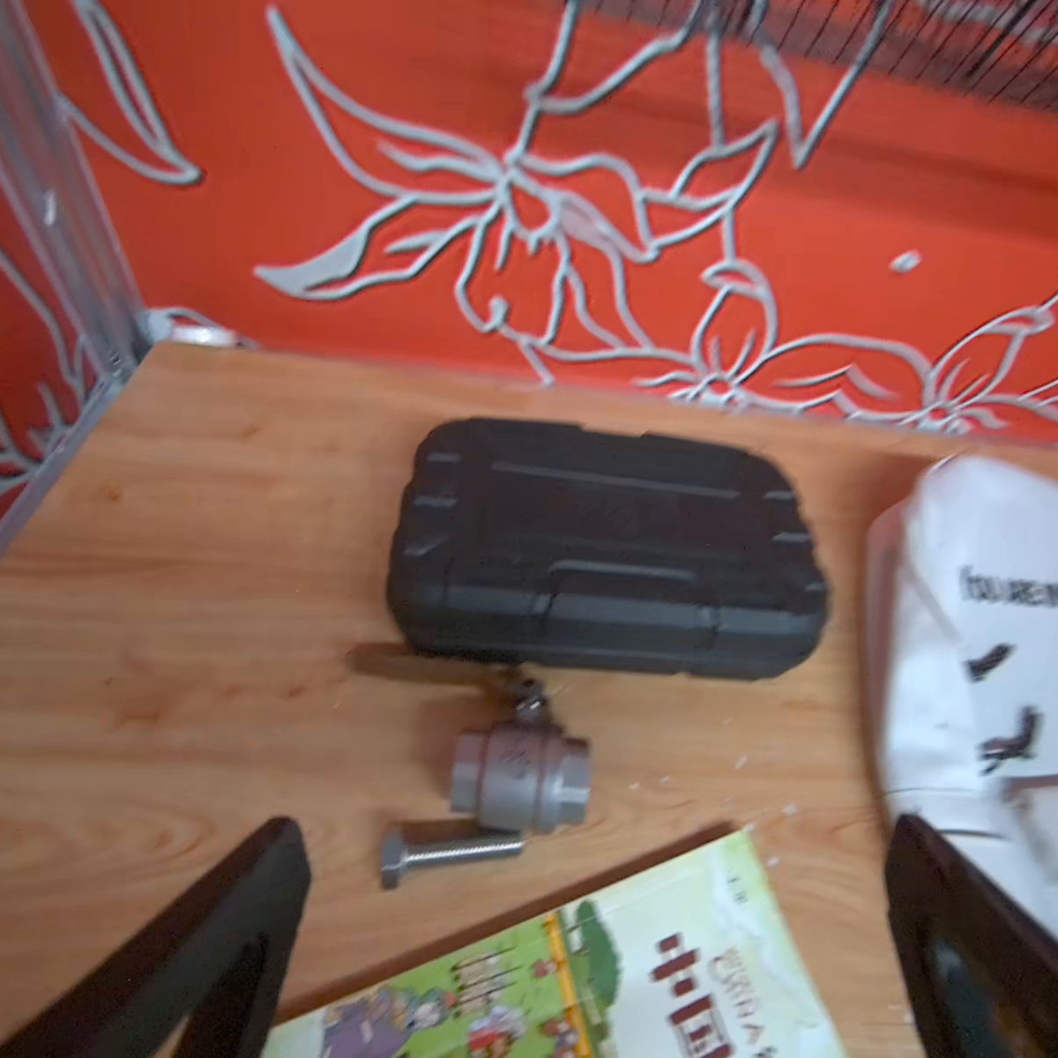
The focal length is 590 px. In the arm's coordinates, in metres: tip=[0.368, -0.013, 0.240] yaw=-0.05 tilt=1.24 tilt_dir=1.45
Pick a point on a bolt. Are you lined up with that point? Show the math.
Bolt: at (498, 843)
Spot straight below the gripper: (497, 1014)
Offset right in the image ≈ -0.006 m
Offset up in the image ≈ 0.059 m
Image right, in the arm's axes = (cos(yaw), sin(yaw)) = (cos(-0.05), sin(-0.05)) = (0.999, -0.050)
Image up, in the arm's axes = (-sin(yaw), cos(yaw)) = (0.050, 0.999)
Move = offset right × image right + offset up × image up = -0.006 × (0.999, -0.050) + 0.059 × (0.050, 0.999) = (-0.003, 0.059) m
Target = tip + move = (0.368, -0.013) + (-0.003, 0.059) = (0.365, 0.046) m
Distance to move = √((-0.003)² + 0.059²) = 0.059 m
Lined up (within 0.02 m)? 0.059 ≥ 0.02, so no
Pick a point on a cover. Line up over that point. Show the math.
Cover: at (662, 967)
Spot straight below the gripper: (497, 1014)
Offset right in the image ≈ 0.071 m
Offset up in the image ≈ 0.016 m
Image right, in the arm's axes = (cos(yaw), sin(yaw)) = (cos(-0.05), sin(-0.05)) = (0.999, -0.050)
Image up, in the arm's axes = (-sin(yaw), cos(yaw)) = (0.050, 0.999)
Move = offset right × image right + offset up × image up = 0.071 × (0.999, -0.050) + 0.016 × (0.050, 0.999) = (0.072, 0.012) m
Target = tip + move = (0.368, -0.013) + (0.072, 0.012) = (0.440, -0.001) m
Distance to move = √(0.072² + 0.012²) = 0.073 m
Already lined up (within 0.02 m)? 0.073 ≥ 0.02, so no
